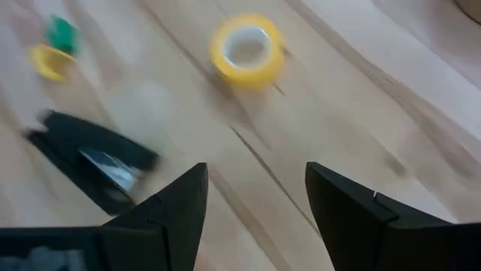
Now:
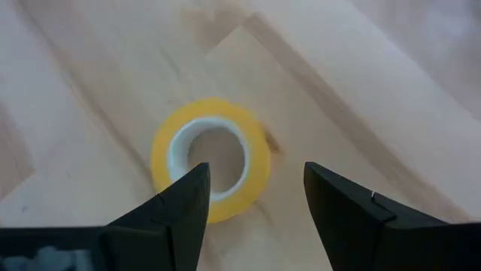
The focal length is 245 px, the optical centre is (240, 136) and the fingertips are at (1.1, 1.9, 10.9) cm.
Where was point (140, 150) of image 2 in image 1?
[196, 55]
